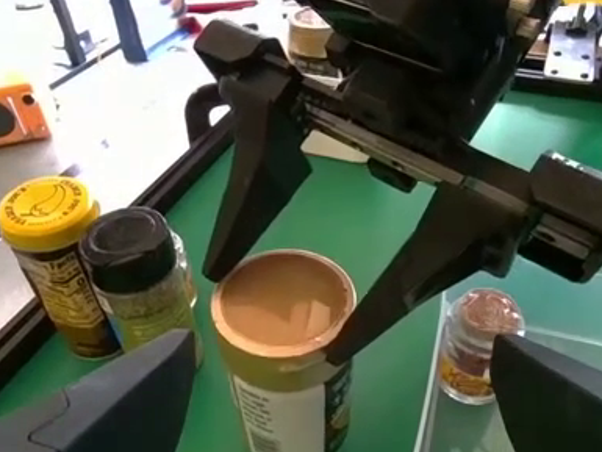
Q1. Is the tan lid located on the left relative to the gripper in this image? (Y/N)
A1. Y

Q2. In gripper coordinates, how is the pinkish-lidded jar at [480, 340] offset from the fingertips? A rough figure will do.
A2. It's 3 inches right, 3 inches down and 5 inches forward.

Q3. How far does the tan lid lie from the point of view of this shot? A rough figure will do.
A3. About 8 inches from the camera.

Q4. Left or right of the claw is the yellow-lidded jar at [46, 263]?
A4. Left, I think.

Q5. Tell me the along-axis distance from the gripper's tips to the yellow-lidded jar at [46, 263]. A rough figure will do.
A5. About 6 inches.

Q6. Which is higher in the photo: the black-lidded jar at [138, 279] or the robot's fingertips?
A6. The black-lidded jar at [138, 279] is higher in the photo.

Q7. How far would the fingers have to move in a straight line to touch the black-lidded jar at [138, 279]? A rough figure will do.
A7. The black-lidded jar at [138, 279] is 6 inches away.

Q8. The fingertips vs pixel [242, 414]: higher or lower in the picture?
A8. In the picture, the fingertips appear higher than pixel [242, 414].

